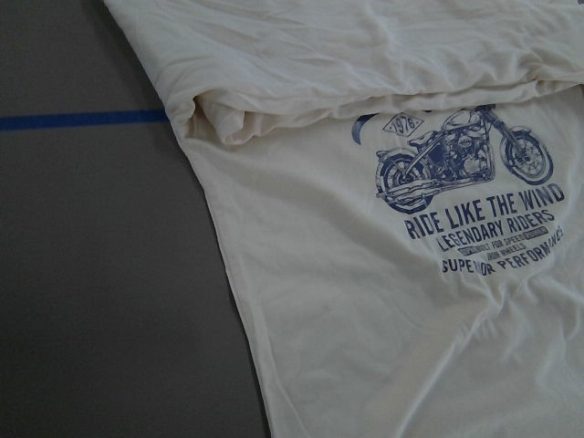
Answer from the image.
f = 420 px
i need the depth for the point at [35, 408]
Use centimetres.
The camera is 23.8 cm from the point at [35, 408].
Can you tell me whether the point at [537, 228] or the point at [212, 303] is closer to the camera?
Closer: the point at [212, 303]
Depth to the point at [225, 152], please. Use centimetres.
The point at [225, 152] sits about 30.6 cm away.
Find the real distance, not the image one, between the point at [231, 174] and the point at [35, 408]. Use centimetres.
Looks like 18.4 cm.
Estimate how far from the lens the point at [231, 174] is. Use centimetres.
30.2 cm or so.
